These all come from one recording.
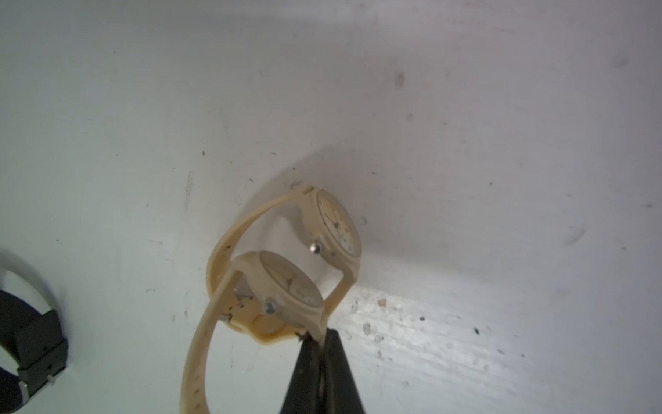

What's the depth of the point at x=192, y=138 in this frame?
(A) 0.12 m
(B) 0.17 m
(A)
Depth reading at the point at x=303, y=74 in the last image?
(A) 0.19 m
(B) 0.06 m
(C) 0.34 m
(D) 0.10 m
(D)
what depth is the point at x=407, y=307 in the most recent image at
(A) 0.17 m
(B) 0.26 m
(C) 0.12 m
(C)
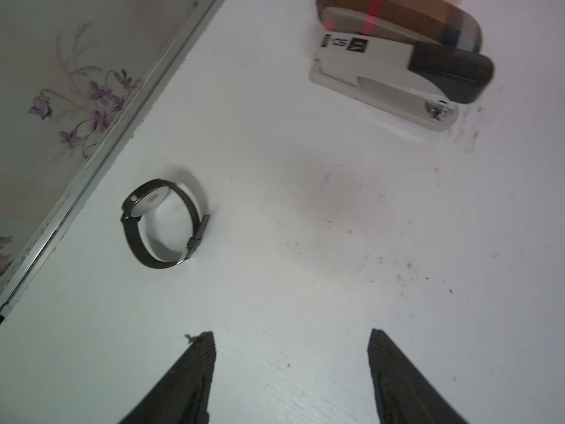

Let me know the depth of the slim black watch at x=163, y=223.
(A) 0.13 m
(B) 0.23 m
(B)
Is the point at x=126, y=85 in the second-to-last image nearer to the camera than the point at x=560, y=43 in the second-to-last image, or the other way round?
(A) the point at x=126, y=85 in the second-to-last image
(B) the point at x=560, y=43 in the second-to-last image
(B)
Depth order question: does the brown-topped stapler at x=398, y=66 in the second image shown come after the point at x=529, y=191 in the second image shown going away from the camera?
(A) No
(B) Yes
(A)
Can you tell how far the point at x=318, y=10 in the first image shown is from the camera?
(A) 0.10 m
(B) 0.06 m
(A)
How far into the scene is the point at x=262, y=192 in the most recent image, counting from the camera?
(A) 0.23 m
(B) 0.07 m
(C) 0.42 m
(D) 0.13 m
(A)
